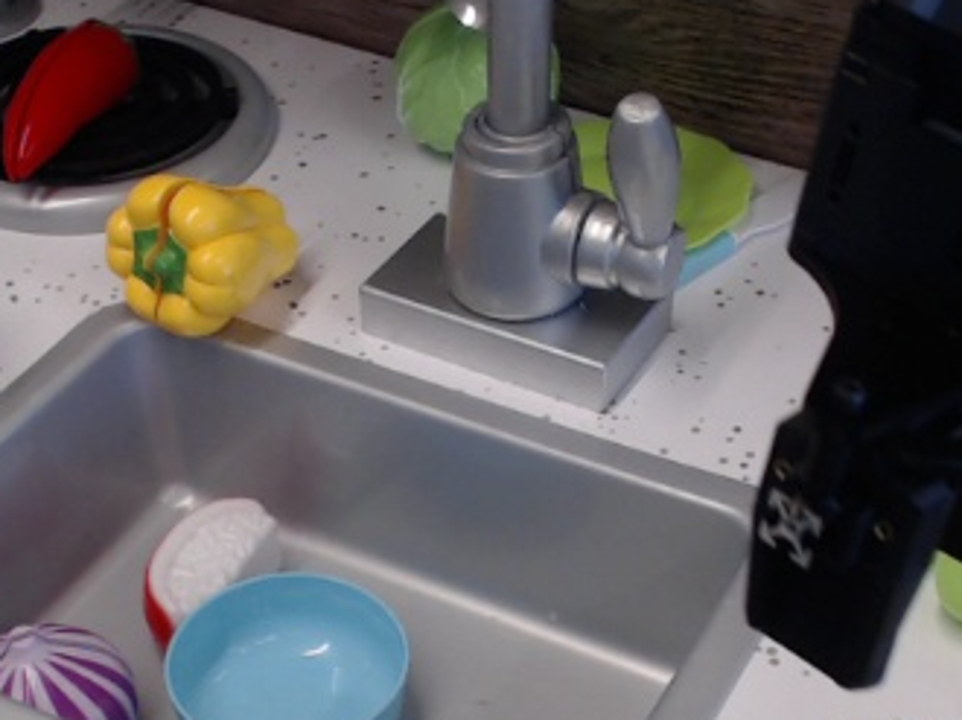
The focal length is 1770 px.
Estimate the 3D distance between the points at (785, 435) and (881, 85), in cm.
5.6
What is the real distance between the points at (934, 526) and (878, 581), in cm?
1.2
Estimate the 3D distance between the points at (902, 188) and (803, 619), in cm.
7.6
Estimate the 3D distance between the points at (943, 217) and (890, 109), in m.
0.019
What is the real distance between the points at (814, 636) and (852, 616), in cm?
1.0
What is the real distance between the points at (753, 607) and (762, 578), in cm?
0.8
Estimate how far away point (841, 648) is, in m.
0.309
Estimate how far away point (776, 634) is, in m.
0.318
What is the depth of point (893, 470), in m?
0.277
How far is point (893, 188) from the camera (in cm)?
28.1
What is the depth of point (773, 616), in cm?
31.6
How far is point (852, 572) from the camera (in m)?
0.287
